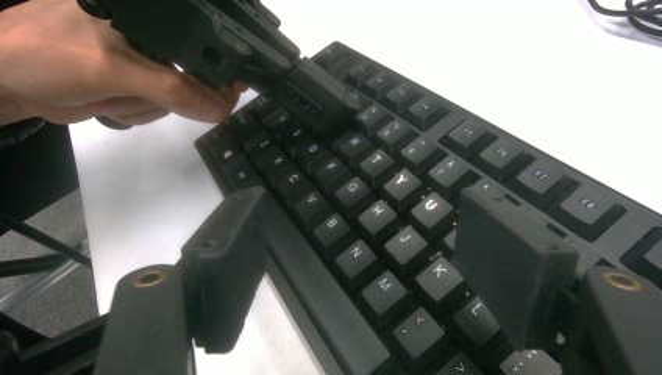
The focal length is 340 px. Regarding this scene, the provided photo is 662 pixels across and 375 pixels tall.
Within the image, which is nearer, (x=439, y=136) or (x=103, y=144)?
(x=439, y=136)

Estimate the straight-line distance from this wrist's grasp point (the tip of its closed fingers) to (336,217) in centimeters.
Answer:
4.3

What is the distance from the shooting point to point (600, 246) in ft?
0.383

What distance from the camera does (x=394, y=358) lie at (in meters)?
0.116

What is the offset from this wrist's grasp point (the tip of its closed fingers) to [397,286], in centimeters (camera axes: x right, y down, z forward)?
(1.6, 2.9, 1.6)

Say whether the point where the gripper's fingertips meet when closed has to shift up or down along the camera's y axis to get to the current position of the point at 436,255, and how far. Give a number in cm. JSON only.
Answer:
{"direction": "down", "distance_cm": 1.8}

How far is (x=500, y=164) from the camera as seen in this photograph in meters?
0.144

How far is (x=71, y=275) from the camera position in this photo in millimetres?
1111

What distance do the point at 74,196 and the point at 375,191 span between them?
1.520m

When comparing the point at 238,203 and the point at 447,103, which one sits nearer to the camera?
the point at 238,203

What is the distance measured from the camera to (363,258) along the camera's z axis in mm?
139

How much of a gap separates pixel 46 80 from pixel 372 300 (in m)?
0.174

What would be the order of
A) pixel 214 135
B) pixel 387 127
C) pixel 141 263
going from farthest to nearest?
pixel 214 135
pixel 141 263
pixel 387 127

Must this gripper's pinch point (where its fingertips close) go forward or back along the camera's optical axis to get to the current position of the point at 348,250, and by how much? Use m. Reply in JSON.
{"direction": "forward", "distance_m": 0.031}

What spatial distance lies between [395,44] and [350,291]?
19.4cm

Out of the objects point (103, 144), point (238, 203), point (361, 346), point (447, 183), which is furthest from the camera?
point (103, 144)

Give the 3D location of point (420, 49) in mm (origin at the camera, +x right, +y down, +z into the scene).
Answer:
(65, -100, 241)

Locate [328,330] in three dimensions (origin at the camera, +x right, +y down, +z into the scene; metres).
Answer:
(0.000, 0.054, 0.128)

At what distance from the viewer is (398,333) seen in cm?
11.8

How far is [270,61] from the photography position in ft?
0.510

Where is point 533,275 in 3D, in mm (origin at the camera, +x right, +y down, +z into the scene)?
(40, 17, 67)

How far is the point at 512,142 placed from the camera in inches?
5.87

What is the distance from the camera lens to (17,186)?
988 mm

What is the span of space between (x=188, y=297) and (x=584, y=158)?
0.581ft

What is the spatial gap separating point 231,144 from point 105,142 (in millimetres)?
154

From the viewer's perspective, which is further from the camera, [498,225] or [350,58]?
[350,58]

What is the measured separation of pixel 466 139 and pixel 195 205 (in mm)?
163
